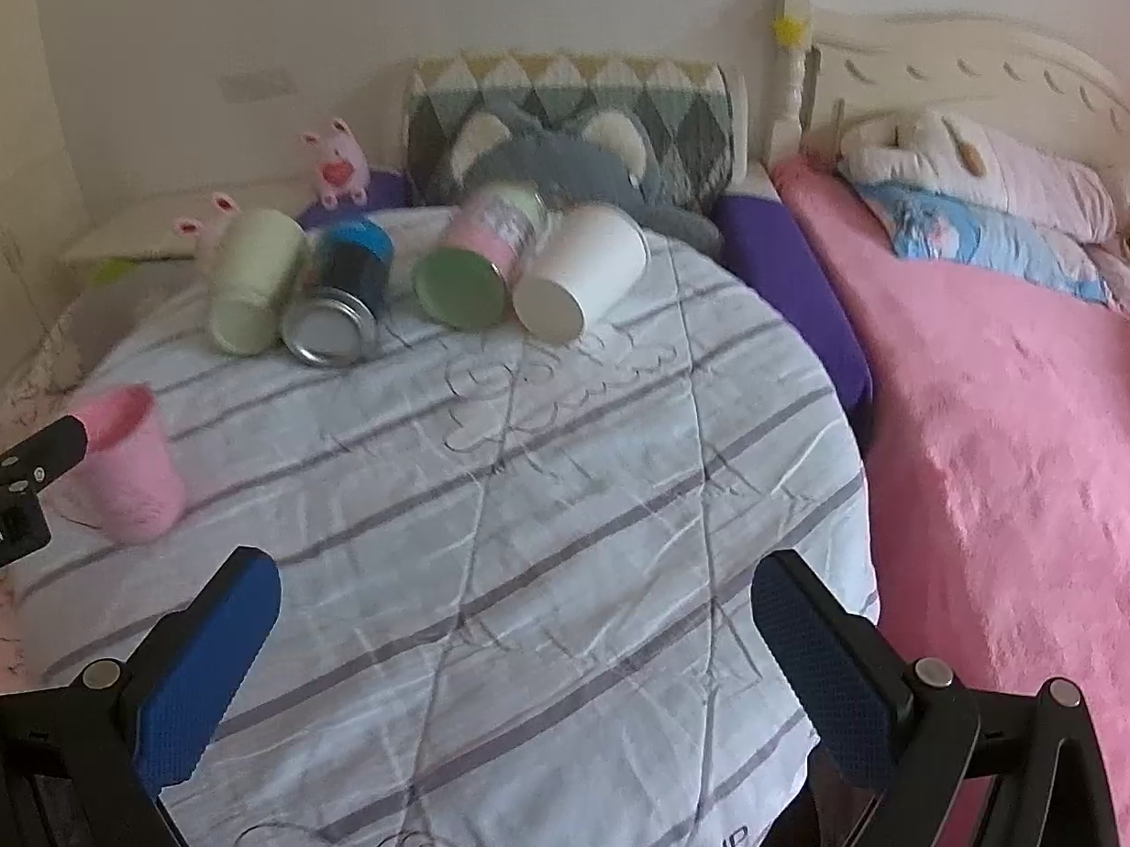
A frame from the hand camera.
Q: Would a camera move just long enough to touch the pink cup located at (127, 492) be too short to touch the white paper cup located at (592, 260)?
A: yes
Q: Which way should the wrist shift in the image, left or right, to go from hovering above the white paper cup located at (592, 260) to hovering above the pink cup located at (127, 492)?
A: left
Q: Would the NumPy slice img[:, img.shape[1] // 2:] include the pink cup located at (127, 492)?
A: no
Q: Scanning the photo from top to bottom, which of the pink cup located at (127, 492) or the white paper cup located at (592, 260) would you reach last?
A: the pink cup
